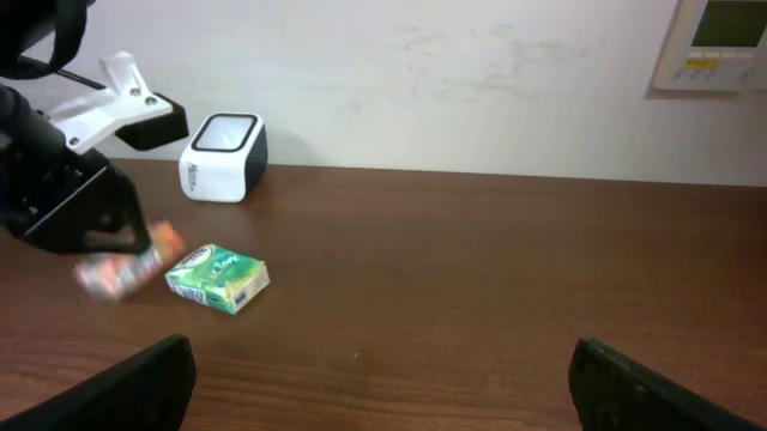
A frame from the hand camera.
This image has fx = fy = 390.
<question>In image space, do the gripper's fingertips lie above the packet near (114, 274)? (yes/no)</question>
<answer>no</answer>
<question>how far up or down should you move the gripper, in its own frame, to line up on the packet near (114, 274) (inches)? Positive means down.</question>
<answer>4.7</answer>
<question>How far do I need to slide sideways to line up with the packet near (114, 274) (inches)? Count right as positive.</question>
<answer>-9.3</answer>
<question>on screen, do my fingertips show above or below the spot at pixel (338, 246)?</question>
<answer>below</answer>
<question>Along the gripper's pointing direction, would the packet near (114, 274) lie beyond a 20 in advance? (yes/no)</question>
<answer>no</answer>
